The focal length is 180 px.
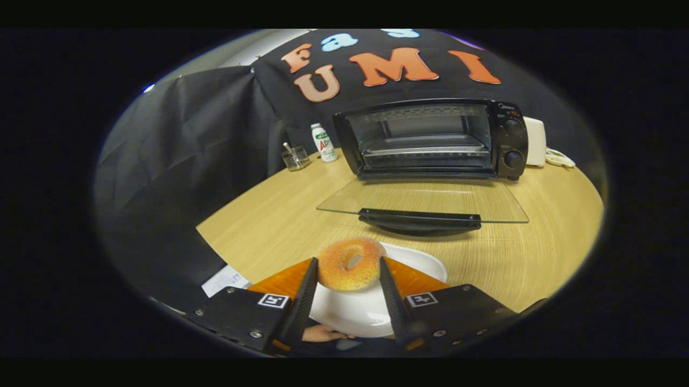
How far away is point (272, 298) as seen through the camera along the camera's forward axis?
68 millimetres

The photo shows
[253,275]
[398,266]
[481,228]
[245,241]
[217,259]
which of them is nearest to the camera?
[398,266]

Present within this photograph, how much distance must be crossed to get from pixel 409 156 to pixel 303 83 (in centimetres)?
89.8

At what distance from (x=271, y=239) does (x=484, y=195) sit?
38.5 cm

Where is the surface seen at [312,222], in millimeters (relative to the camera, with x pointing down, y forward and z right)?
(45, 312, -67)

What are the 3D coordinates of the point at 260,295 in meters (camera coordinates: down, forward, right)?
(0.055, 0.068, -0.045)

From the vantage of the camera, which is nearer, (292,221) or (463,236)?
(463,236)

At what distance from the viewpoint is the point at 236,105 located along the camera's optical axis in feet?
2.449

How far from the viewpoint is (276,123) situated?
983mm

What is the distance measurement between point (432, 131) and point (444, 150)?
0.163 meters

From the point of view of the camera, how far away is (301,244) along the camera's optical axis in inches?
10.34

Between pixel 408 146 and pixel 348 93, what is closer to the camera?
pixel 408 146

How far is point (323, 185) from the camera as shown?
0.464 metres

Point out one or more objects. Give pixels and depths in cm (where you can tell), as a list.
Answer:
- small bottle [323, 142]: 58.9 cm
- wooden table [268, 214]: 38.6 cm
- sugar-crusted orange donut [351, 264]
- white plate [355, 312]: 13.1 cm

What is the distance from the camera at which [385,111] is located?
25.6 cm

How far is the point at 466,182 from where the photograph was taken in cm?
27.9

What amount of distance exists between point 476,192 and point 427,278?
0.239 m

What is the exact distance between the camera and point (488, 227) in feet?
0.574
